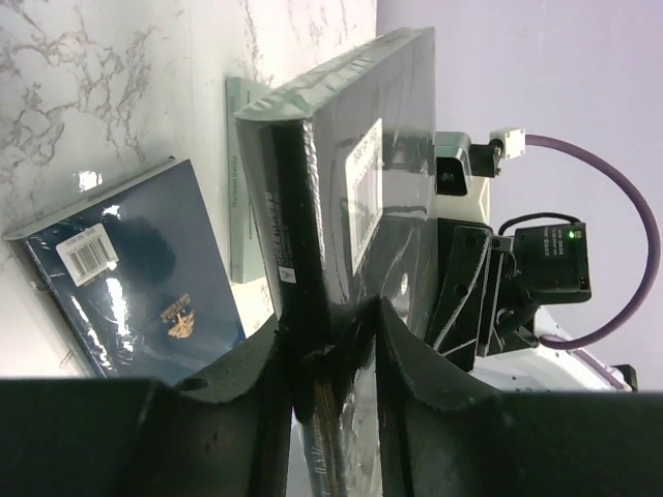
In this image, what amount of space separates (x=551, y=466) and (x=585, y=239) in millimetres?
325

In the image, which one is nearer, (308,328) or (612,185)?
(308,328)

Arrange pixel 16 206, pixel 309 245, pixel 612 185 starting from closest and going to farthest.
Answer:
1. pixel 309 245
2. pixel 16 206
3. pixel 612 185

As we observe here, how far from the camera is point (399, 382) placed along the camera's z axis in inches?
2.79

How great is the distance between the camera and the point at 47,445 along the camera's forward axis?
0.102 ft

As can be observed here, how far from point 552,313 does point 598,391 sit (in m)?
0.863

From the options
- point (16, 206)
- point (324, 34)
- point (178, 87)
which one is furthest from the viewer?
point (324, 34)

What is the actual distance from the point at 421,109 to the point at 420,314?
0.105 m

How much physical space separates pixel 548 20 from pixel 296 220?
83.9 centimetres

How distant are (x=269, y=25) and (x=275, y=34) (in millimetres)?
14

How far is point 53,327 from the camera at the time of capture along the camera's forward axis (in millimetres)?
278

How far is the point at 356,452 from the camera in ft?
0.418

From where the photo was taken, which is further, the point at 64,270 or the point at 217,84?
the point at 217,84

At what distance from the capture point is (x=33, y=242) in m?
0.244

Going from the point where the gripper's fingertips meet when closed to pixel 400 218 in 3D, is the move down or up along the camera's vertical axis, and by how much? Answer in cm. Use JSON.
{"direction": "up", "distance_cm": 3.1}

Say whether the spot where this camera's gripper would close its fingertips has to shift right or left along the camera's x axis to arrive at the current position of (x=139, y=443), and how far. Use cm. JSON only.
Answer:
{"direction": "left", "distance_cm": 1.6}

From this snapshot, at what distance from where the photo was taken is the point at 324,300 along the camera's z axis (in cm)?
9.4

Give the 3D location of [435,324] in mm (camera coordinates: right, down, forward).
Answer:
(62, 47, 257)

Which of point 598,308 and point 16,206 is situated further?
point 598,308

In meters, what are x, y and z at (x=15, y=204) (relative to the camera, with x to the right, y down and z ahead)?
(-0.202, -0.028, 0.251)

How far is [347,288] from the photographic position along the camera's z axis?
0.347 ft

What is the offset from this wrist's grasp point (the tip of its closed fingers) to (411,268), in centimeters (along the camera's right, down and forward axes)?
(3.6, -1.0, 4.1)

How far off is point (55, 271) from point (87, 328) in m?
0.047

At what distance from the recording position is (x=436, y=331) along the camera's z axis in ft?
0.838

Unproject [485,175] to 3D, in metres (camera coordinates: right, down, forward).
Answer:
(0.100, -0.051, 0.275)

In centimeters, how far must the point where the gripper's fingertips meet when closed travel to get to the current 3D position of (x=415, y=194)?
7.3

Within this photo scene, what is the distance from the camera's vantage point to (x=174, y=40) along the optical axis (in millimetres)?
354
